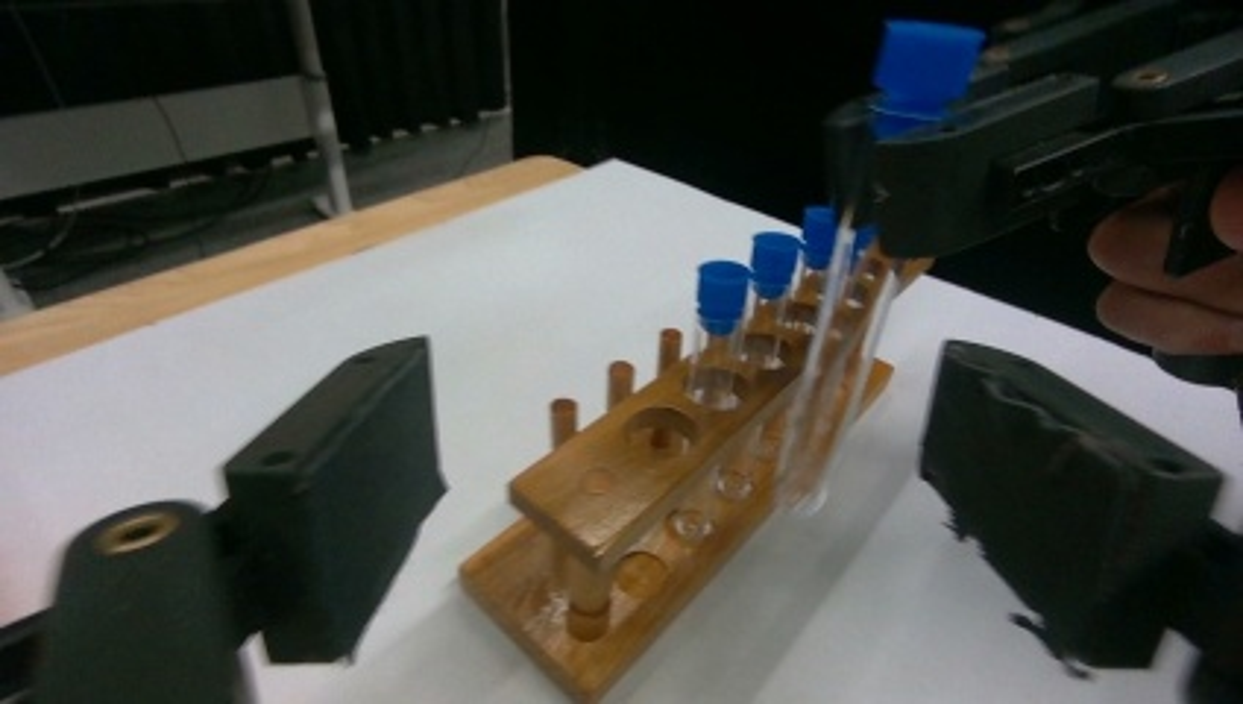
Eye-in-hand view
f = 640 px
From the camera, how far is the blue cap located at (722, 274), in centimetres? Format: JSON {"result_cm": 19.6}
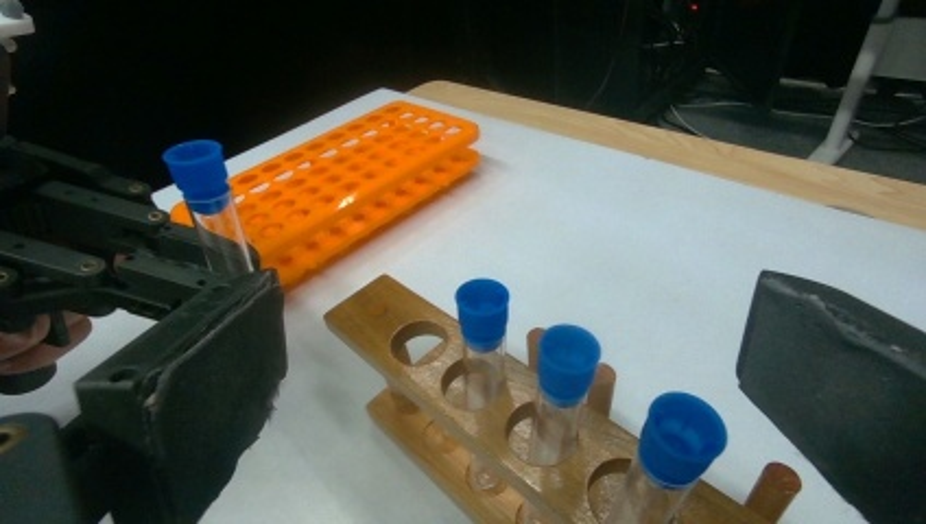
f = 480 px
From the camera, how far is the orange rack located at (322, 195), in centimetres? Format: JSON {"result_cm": 36.2}
